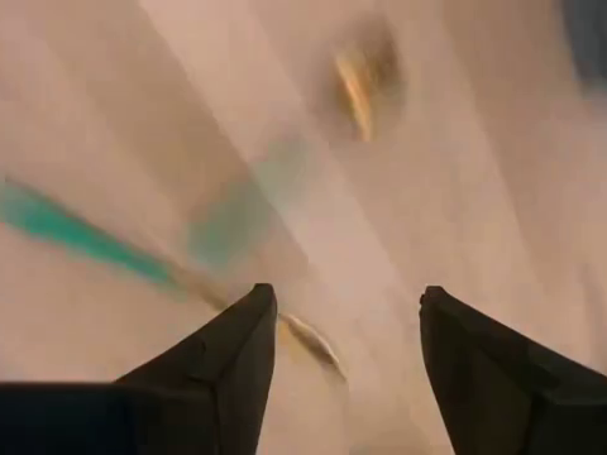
Question: Give me the range from the camera to pixel <305, 355>. Give it in m. Just the number.
Answer: 0.283

Question: Give me the range from the camera to pixel <510, 161>. Give it in m. Just the number.
Answer: 0.282

Question: Give me the range from the camera to pixel <269, 135>. Give it in m. Just the number.
Answer: 0.244

Question: Give me the range from the camera to pixel <244, 245>. Give it in m. Just the number.
Answer: 0.256

Question: Give me the range from the camera to pixel <467, 61>. Give it in m. Just the number.
Answer: 0.259

Question: Give me the range from the camera to pixel <374, 85>. Give it in m. Just the number.
Answer: 0.250

Question: camera to pixel <467, 351> distance pls
Give it in m. Just the number.
Answer: 0.080

